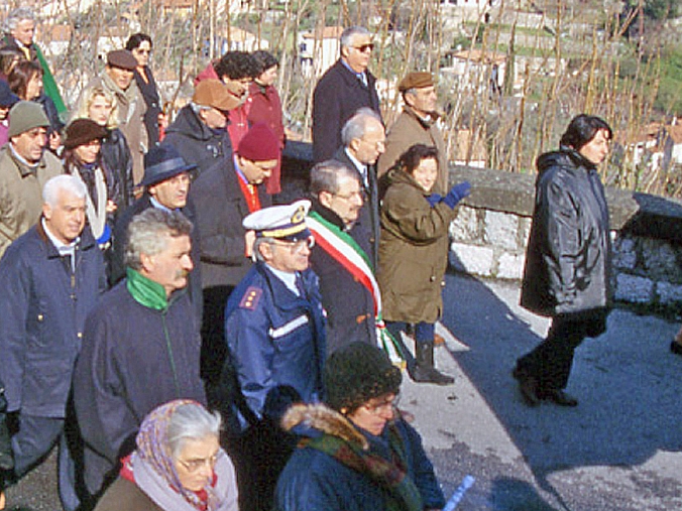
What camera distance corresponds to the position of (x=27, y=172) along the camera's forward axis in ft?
16.9

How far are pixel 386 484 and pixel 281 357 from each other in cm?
93

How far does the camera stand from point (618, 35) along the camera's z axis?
879 centimetres

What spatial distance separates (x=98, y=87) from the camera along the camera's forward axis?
6020mm

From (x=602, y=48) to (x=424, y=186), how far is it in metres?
4.02

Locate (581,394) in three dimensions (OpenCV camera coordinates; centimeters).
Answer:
(132, 77, 586)

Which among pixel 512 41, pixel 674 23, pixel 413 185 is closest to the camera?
pixel 413 185

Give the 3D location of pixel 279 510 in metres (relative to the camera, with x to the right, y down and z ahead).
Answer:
(-0.18, 0.73, 2.97)

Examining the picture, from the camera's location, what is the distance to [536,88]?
9.24m

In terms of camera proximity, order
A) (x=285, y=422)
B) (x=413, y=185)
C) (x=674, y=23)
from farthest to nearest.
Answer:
1. (x=674, y=23)
2. (x=413, y=185)
3. (x=285, y=422)

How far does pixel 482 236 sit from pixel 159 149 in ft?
10.2

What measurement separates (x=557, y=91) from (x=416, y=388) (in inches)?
142

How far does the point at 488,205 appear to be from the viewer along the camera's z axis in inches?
285

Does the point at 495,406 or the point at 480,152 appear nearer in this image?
the point at 495,406

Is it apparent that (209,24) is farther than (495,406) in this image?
Yes

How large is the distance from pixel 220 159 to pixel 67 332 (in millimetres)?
1632

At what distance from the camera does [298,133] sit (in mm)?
9679

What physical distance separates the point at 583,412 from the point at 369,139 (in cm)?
187

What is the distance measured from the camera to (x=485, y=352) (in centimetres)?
637

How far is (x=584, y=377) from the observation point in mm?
6067

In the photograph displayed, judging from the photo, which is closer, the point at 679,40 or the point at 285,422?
the point at 285,422

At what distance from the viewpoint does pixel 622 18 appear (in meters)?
10.1

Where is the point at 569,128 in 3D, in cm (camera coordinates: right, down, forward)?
(116, -65, 539)
